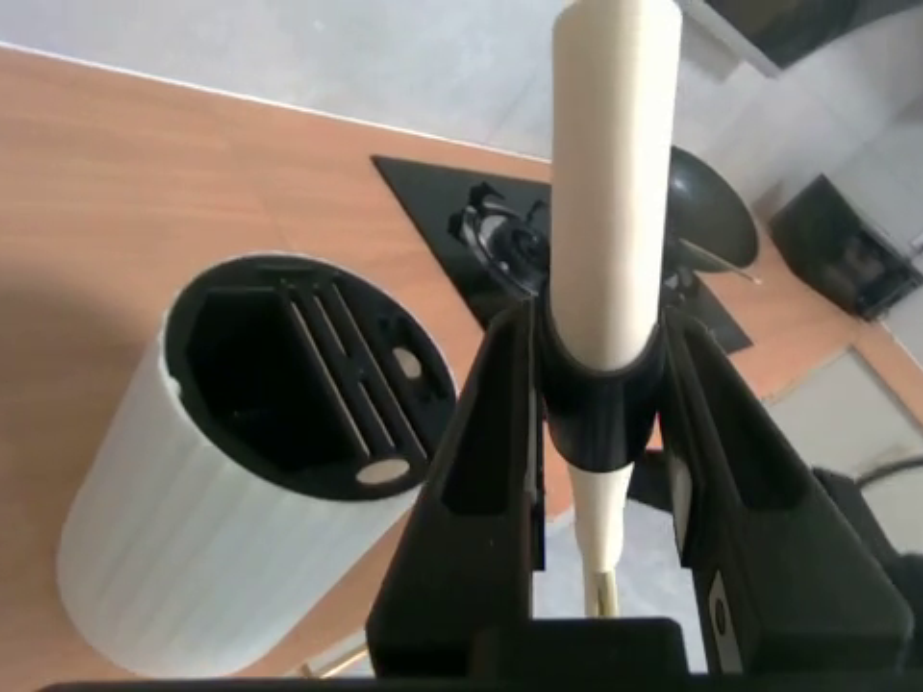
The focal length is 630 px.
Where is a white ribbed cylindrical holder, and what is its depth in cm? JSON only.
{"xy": [208, 519], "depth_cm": 24.1}
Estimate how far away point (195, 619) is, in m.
0.29
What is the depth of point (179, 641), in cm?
30.6
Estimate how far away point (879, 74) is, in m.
1.39
